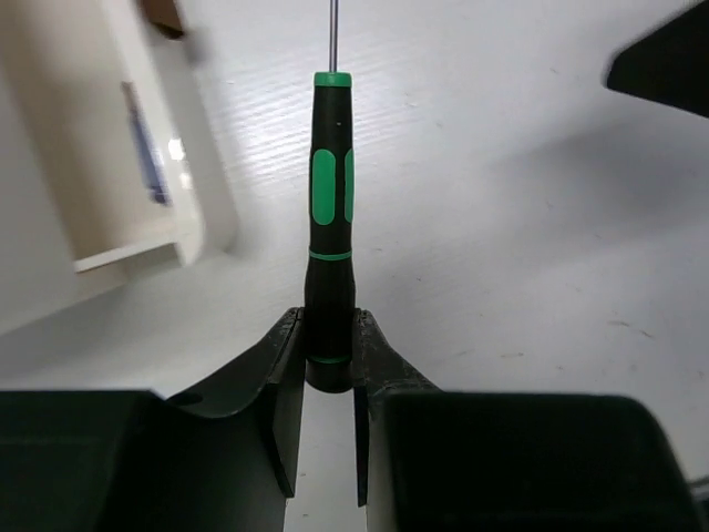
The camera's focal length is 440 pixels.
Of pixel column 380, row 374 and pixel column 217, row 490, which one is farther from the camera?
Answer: pixel column 380, row 374
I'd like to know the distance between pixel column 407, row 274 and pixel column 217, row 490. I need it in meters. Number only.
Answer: 0.263
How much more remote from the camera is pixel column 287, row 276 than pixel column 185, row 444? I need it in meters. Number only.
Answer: 0.264
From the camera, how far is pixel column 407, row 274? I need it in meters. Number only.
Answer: 0.302
